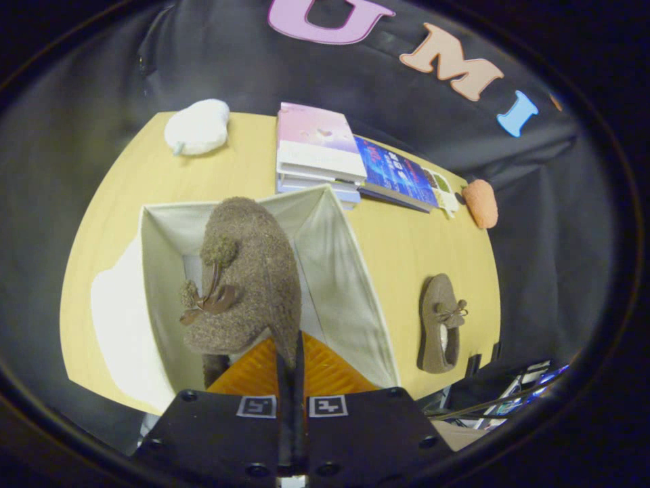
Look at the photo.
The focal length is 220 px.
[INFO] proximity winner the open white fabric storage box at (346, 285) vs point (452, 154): The open white fabric storage box at (346, 285).
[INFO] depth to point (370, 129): 0.692 m.
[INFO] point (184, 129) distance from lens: 0.315 m.
